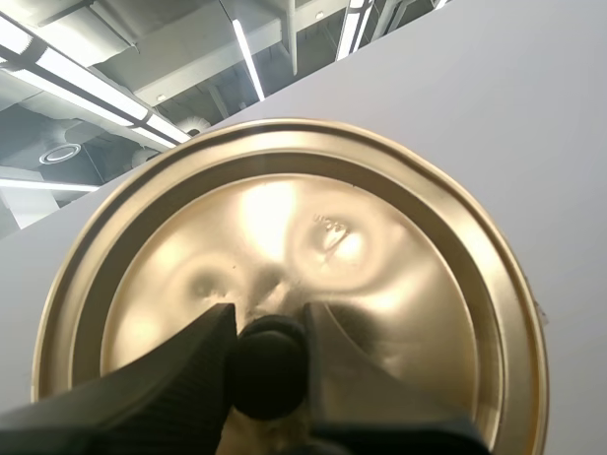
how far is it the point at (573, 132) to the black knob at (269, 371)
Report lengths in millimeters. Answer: 389 millimeters or so.
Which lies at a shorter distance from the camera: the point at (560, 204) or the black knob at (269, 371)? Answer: The black knob at (269, 371).
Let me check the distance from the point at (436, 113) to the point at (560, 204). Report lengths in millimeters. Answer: Approximately 146 millimeters.
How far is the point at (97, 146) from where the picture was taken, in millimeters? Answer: The point at (97, 146) sits about 1783 millimeters away.
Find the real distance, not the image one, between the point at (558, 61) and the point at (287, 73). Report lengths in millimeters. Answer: approx 1954 millimeters
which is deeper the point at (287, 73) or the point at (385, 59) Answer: I'd go with the point at (287, 73).
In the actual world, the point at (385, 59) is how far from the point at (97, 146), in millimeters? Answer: That's roughly 1761 millimeters.
